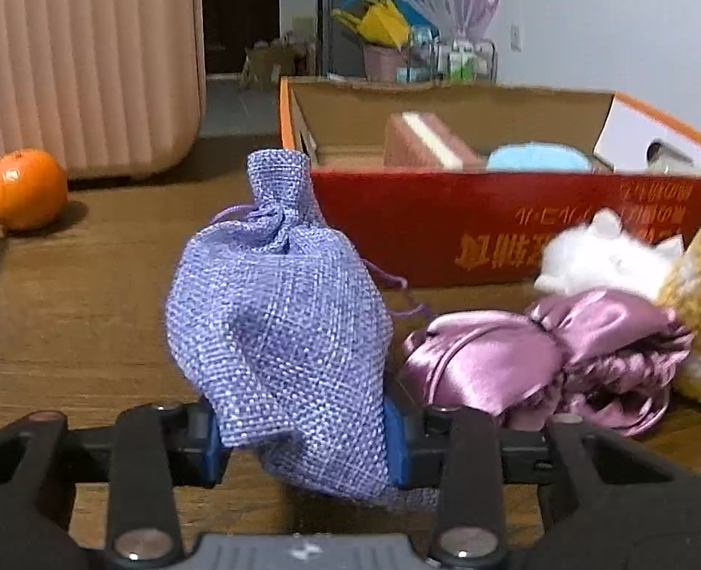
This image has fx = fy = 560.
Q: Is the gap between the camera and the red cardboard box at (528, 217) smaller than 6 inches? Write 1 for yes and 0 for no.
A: 0
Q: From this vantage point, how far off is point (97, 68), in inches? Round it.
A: 14 inches.
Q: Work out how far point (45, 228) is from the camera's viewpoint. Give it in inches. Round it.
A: 14 inches.
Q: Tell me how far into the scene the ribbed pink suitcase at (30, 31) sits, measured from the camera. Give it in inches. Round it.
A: 13 inches.
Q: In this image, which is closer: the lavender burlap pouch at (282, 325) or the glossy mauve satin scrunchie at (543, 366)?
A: The lavender burlap pouch.
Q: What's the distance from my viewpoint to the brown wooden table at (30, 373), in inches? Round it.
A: 9 inches.
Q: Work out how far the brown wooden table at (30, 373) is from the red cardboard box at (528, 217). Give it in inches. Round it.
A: 10 inches.
